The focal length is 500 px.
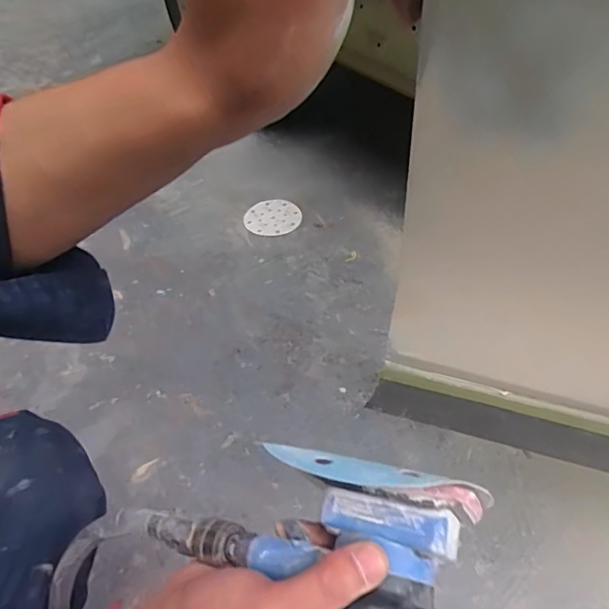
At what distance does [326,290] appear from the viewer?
1.086 m

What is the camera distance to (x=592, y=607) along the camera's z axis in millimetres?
671

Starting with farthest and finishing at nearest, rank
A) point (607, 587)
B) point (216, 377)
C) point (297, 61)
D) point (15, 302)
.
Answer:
point (216, 377) → point (607, 587) → point (15, 302) → point (297, 61)

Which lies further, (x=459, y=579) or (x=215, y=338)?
(x=215, y=338)

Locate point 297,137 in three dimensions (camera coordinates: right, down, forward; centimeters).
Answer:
(-2.1, -48.5, 143.2)

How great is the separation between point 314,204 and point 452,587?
0.893 m

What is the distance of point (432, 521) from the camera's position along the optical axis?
26.0cm

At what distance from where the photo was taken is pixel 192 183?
4.430 feet

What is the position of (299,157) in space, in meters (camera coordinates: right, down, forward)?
(-0.012, -0.410, 1.378)

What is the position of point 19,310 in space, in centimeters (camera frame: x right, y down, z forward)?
(-14.6, 0.3, 26.1)

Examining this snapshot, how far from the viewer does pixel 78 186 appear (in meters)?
0.231

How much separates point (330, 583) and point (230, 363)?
2.438 ft

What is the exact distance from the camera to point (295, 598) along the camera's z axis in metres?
0.243

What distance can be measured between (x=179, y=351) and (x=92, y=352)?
0.576ft

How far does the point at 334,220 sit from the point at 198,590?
3.411 ft

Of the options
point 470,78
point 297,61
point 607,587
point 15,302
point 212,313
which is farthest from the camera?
point 212,313

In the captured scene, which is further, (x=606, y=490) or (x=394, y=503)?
(x=606, y=490)

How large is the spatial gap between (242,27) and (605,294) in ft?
0.762

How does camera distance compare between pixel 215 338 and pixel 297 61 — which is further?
pixel 215 338

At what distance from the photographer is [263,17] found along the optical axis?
15.5 centimetres

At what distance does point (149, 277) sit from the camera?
114.0cm

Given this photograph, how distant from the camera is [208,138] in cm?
20.9

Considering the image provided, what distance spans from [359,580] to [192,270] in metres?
0.963
